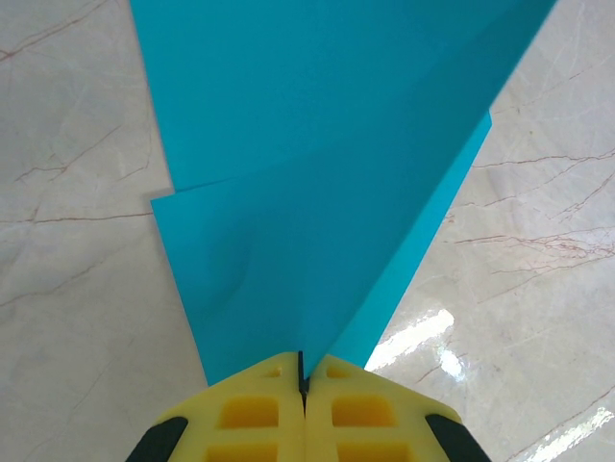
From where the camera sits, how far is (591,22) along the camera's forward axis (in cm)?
12.8

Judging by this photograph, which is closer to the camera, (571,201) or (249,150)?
(249,150)

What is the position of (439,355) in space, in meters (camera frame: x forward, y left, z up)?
(0.112, -0.041, -0.037)

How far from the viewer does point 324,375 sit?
77 mm

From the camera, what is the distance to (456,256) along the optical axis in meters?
0.114

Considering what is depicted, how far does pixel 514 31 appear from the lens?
0.123 metres

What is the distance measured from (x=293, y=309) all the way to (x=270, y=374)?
0.024 m

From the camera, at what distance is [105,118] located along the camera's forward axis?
0.306ft

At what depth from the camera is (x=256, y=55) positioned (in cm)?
10.1

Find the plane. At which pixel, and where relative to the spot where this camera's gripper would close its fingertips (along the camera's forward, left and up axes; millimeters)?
(307,192), offset (11, -1, 46)

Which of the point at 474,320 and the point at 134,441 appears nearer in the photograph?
the point at 134,441

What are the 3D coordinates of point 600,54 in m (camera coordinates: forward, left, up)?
(0.128, -0.102, 0.061)

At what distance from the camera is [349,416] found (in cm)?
7.2

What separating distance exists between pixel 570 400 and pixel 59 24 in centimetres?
18.4

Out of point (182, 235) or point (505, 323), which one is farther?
point (505, 323)

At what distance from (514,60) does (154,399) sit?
0.149 metres

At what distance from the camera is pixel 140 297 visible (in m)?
0.094

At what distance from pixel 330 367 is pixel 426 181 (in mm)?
61
